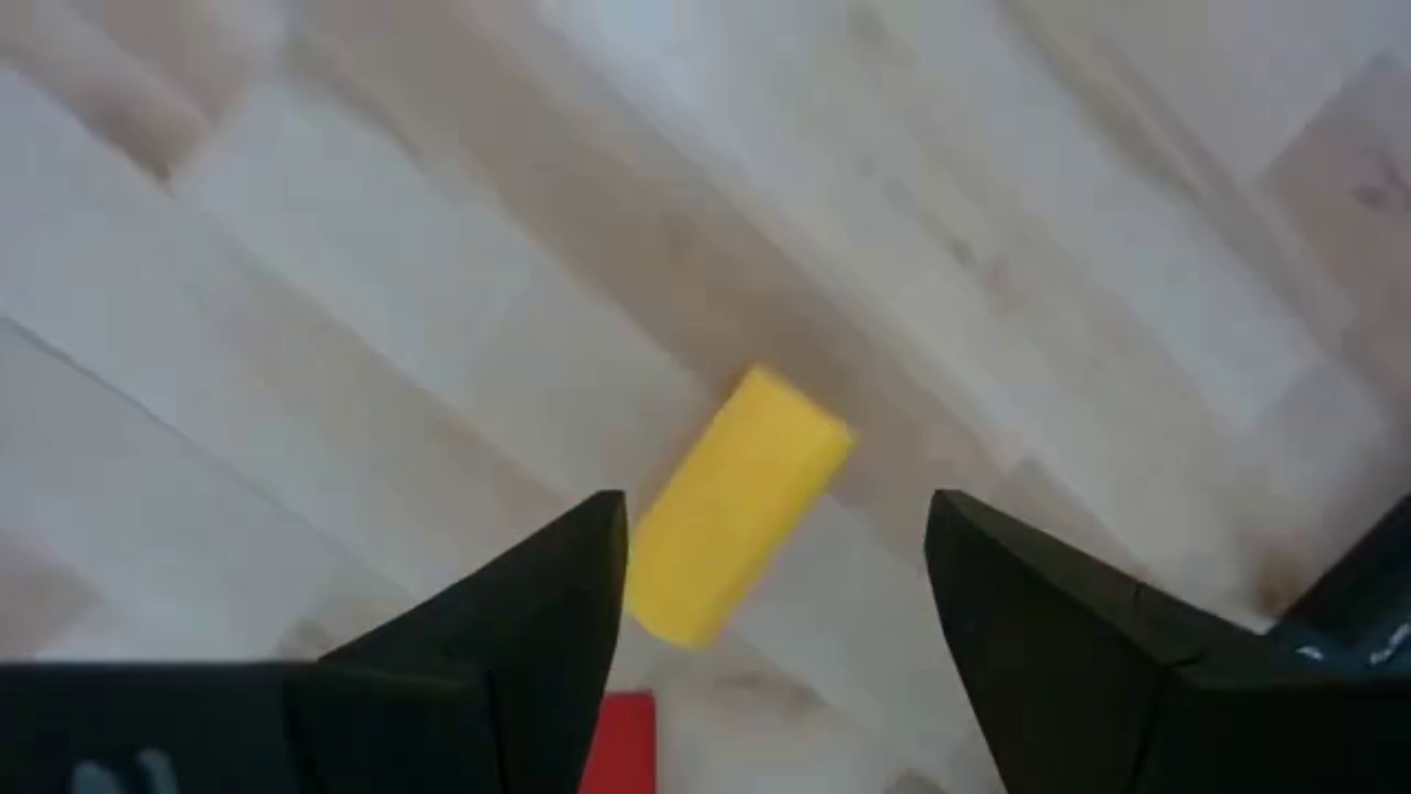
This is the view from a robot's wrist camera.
Query: What does the yellow block at (x=735, y=506) measure across?
Options: 14 mm | 29 mm
Result: 29 mm
Query: Give me the longest visible dimension of the yellow block at (x=735, y=506).
Options: 482 mm | 244 mm | 62 mm | 123 mm
Result: 62 mm
Query: How far does the camera sit from the yellow block at (x=735, y=506)?
Options: 76 mm | 324 mm | 37 mm | 157 mm
Result: 157 mm
